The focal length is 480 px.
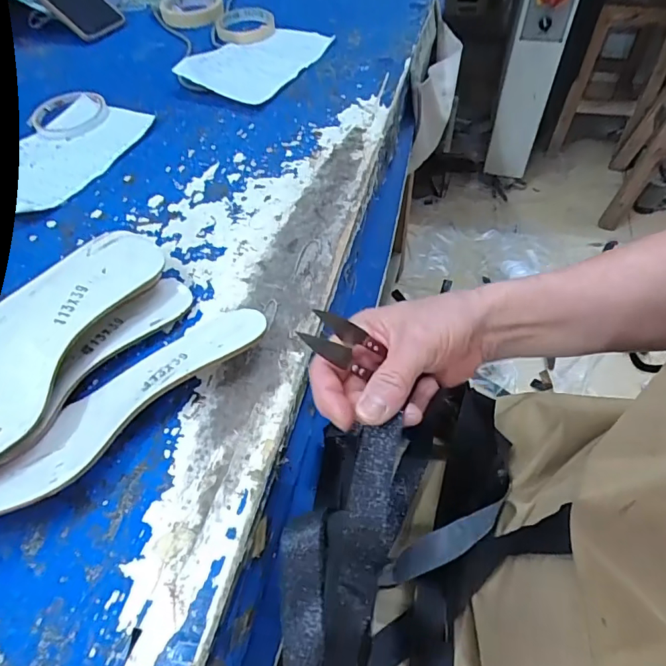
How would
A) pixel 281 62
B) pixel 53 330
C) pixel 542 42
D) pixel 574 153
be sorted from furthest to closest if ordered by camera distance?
pixel 574 153
pixel 542 42
pixel 281 62
pixel 53 330

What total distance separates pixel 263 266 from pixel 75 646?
29.3 centimetres

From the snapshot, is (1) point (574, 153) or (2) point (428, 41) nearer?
(2) point (428, 41)

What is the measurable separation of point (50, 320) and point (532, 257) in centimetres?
121.4

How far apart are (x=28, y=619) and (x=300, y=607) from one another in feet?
0.524

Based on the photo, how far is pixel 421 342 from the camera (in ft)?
0.867

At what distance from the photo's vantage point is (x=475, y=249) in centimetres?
131.9

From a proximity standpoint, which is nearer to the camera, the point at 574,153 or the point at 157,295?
the point at 157,295

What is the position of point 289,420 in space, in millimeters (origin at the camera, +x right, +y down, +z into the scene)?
(-31, 62, 343)

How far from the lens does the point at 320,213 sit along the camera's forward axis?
46.1cm

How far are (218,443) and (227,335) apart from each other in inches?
3.03

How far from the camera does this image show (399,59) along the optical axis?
2.004 ft

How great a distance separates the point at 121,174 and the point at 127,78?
0.189 metres

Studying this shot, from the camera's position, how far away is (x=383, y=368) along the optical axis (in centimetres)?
26.7

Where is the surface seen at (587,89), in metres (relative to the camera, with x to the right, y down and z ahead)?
(0.810, -0.777, 1.534)

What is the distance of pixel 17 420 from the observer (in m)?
0.301

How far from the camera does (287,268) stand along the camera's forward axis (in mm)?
421

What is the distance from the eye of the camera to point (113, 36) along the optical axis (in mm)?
681

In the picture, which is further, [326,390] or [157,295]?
[157,295]

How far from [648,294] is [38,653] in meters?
0.417

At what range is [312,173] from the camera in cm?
49.9

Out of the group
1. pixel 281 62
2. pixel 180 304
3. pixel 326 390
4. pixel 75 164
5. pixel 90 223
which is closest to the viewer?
pixel 326 390

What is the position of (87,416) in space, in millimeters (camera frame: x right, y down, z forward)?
(-170, 57, 332)
